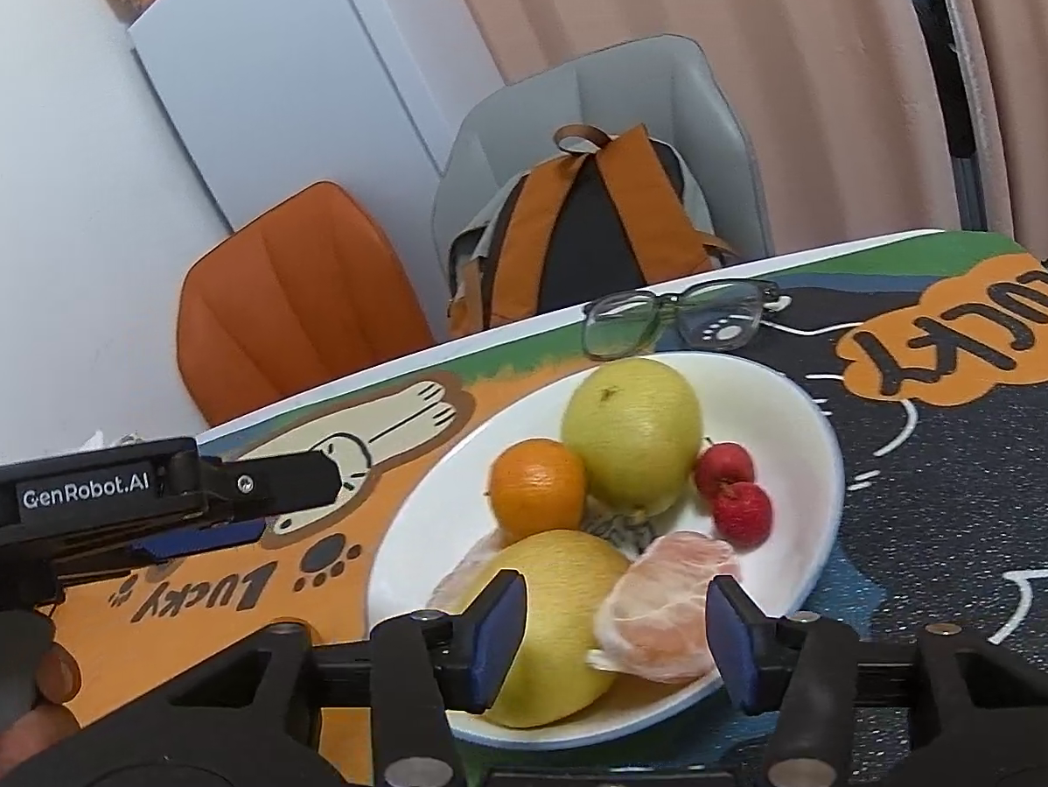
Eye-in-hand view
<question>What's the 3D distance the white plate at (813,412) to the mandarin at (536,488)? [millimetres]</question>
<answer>111 mm</answer>
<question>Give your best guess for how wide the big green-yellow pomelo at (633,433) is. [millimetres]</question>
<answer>59 mm</answer>
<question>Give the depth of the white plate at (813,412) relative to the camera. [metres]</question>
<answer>0.249 m</answer>
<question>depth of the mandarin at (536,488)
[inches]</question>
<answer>9.4 in</answer>
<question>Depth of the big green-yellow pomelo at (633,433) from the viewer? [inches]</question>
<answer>10.2 in</answer>
